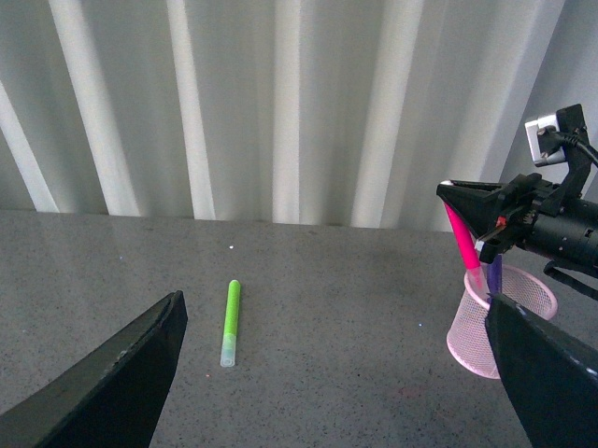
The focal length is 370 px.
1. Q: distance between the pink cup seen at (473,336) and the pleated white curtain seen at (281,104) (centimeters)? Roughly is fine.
Around 41cm.
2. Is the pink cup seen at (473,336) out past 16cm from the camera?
yes
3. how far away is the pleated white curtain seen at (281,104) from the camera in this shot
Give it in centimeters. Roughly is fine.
Approximately 57cm.
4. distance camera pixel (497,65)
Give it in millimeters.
I'd estimate 535mm.
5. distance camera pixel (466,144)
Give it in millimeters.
The camera is 614mm from pixel (466,144).
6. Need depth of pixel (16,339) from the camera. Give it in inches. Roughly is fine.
Estimated at 17in.
